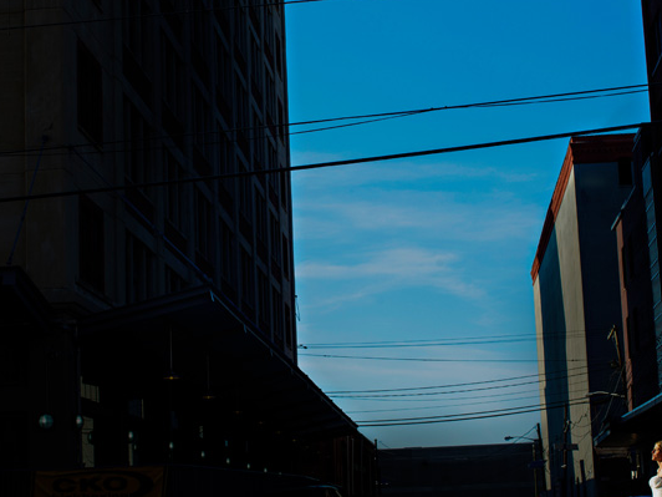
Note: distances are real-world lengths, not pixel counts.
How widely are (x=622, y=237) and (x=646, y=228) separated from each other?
9.66 meters

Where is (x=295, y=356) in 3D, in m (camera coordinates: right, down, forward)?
(-1.87, 5.71, 65.38)

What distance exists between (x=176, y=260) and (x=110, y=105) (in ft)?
23.9

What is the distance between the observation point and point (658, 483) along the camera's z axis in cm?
1396

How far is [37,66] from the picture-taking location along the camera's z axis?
27.9 m

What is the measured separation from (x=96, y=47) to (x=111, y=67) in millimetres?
1144

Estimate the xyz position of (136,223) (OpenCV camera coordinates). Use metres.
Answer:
(-5.16, -0.66, 32.78)

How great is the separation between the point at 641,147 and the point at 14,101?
35.9 meters

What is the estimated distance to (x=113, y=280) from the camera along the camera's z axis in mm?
30390

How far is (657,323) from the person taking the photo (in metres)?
55.5

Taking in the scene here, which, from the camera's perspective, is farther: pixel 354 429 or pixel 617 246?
pixel 617 246

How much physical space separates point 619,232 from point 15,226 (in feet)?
156

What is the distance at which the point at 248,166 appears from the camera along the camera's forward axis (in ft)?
174

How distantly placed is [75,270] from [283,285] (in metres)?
34.9

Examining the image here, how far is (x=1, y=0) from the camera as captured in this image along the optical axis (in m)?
28.4

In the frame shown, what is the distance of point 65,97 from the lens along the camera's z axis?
27.7 metres

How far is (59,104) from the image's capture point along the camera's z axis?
90.5 feet

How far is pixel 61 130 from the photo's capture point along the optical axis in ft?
90.1

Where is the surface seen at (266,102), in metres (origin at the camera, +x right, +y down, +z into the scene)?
(-3.20, -7.27, 61.99)
